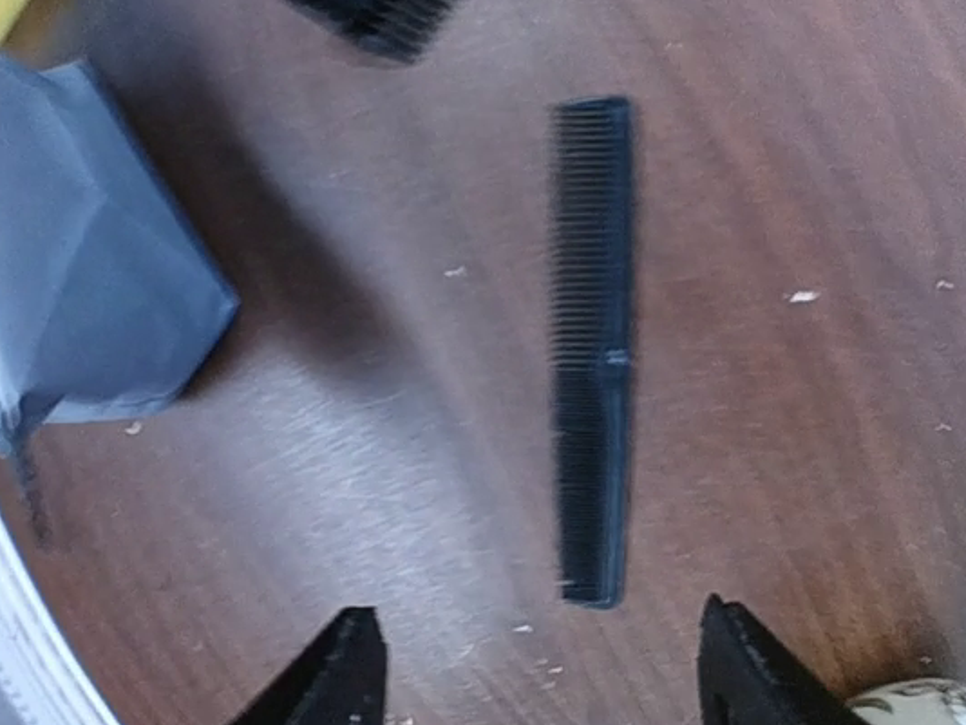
Measured from the camera, the slim black comb is 19 cm away.
